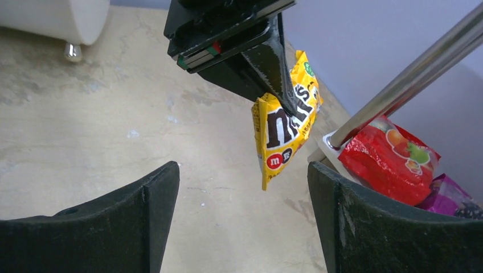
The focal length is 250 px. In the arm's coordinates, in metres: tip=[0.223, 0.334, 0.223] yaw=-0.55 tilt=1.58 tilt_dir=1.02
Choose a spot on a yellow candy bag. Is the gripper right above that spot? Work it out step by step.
Yellow candy bag: at (282, 130)
Where the gripper would land: (179, 255)
Gap right in the image ≈ 0.024 m
Gap up in the image ≈ 0.028 m
Image right, in the arm's axes = (cos(yaw), sin(yaw)) = (cos(-0.55), sin(-0.55)) = (0.853, -0.523)
Image up, in the arm's axes = (-sin(yaw), cos(yaw)) = (0.523, 0.853)
Move = gap right * image right + gap up * image up = 0.024 * (0.853, -0.523) + 0.028 * (0.523, 0.853) = (0.035, 0.011) m
Target = tip + move = (0.223, 0.334) + (0.035, 0.011) = (0.258, 0.345) m
Distance to move = sqrt(0.035^2 + 0.011^2) = 0.037 m
Lined up (within 0.02 m)? 0.037 >= 0.02, so no
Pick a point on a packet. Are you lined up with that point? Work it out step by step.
Packet: at (388, 157)
Where the gripper would land: (179, 255)
Gap right in the image ≈ 0.270 m
Gap up in the image ≈ 0.134 m
Image right, in the arm's axes = (cos(yaw), sin(yaw)) = (cos(-0.55), sin(-0.55)) = (0.853, -0.523)
Image up, in the arm's axes = (-sin(yaw), cos(yaw)) = (0.523, 0.853)
Move = gap right * image right + gap up * image up = 0.270 * (0.853, -0.523) + 0.134 * (0.523, 0.853) = (0.300, -0.027) m
Target = tip + move = (0.223, 0.334) + (0.300, -0.027) = (0.523, 0.307) m
Distance to move = sqrt(0.300^2 + (-0.027)^2) = 0.301 m
Lined up (within 0.02 m)? 0.301 >= 0.02, so no
